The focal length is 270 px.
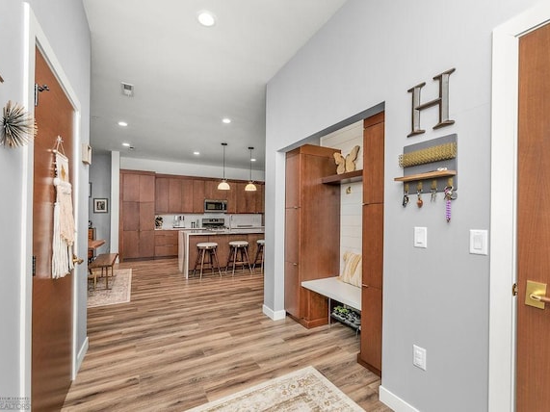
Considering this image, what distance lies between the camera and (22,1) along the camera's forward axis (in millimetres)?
1270

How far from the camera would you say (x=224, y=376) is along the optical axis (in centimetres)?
224

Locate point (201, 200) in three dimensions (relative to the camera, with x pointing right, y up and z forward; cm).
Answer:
(-237, 17, 890)

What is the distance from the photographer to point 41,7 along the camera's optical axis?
1.50m

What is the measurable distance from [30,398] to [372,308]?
223 centimetres

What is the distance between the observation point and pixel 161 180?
838 centimetres

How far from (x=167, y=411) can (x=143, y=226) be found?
22.7 feet

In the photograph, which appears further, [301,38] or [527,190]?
[301,38]

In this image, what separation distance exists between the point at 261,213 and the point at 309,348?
7497mm

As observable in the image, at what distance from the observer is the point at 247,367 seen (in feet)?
7.79

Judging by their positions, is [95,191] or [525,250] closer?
[525,250]

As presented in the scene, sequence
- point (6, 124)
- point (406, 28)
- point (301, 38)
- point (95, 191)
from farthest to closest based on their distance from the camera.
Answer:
point (95, 191) > point (301, 38) > point (406, 28) > point (6, 124)

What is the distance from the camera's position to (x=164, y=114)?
15.8ft

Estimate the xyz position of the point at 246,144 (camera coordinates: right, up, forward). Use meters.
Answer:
(-0.71, 1.52, 6.75)

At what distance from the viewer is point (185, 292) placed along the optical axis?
185 inches

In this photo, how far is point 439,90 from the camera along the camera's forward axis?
5.19 ft

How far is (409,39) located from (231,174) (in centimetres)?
866

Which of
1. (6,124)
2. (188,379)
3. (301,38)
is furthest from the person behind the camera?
(301,38)

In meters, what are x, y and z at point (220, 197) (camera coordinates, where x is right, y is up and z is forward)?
(-1.84, 0.28, 9.19)

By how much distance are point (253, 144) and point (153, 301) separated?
412 cm

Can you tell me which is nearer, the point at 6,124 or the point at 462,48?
the point at 6,124

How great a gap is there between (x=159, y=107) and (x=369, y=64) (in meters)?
3.63

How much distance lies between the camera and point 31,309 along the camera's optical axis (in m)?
1.35
